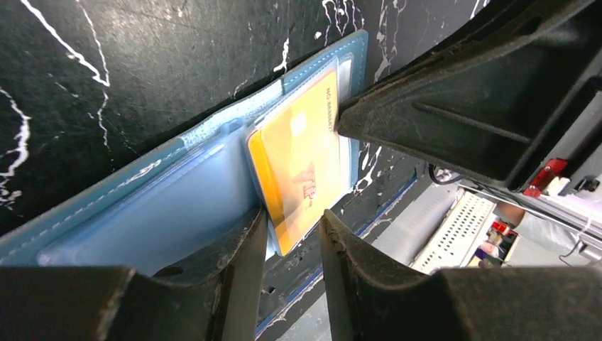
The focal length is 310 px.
Someone directly behind the camera, looking where it looks, wants to face the wallet at column 170, row 202. Should they turn left or right?
left

If this photo were flipped top to bottom, would the orange credit card at column 293, row 142 appear to the left or right of the wallet at column 170, row 202?
right

